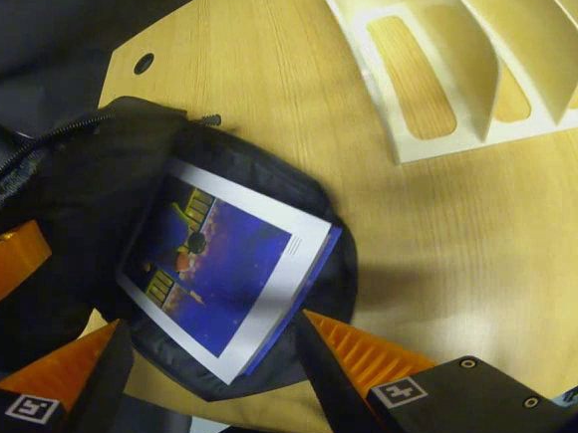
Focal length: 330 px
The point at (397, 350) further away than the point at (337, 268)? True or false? false
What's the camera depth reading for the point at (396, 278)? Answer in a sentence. The camera is 10 in from the point at (396, 278).
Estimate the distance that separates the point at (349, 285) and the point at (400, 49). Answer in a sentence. It comes to 11 in.
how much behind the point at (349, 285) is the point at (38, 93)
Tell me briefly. 13 in.
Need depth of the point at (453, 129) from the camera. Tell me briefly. About 10 in.
